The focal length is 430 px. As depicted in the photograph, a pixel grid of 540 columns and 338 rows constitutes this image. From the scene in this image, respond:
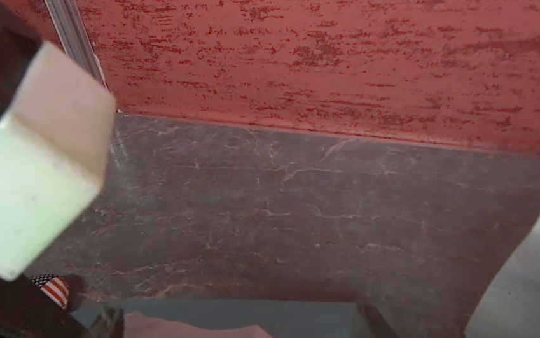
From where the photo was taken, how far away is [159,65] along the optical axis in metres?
0.696

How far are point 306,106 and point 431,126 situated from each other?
6.71 inches

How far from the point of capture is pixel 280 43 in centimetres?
58.3

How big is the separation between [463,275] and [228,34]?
39.9cm

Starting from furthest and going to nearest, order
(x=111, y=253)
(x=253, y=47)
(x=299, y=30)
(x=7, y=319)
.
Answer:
(x=253, y=47), (x=299, y=30), (x=111, y=253), (x=7, y=319)

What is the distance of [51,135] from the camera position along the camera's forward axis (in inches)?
2.70

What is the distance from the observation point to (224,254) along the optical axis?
496mm

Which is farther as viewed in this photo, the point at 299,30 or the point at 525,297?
the point at 299,30

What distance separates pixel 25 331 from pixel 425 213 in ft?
1.450

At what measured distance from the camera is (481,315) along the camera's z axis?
33.9 centimetres

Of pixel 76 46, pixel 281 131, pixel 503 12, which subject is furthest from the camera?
pixel 76 46

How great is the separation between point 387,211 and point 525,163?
0.559 feet

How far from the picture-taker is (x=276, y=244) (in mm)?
495

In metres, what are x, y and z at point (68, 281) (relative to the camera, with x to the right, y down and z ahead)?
(-0.234, 0.117, 0.501)

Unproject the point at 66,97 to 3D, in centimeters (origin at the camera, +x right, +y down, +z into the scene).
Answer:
(-3.9, -1.3, 7.8)

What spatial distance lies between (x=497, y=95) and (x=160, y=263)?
432 millimetres

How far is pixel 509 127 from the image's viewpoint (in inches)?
21.56

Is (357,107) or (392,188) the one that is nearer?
(392,188)

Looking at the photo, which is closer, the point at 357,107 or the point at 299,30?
the point at 299,30

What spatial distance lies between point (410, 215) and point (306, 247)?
11.8 cm

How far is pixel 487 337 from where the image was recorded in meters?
0.345

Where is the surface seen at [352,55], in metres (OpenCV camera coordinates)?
(0.105, -0.141, 0.558)

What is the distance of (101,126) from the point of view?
8.3cm
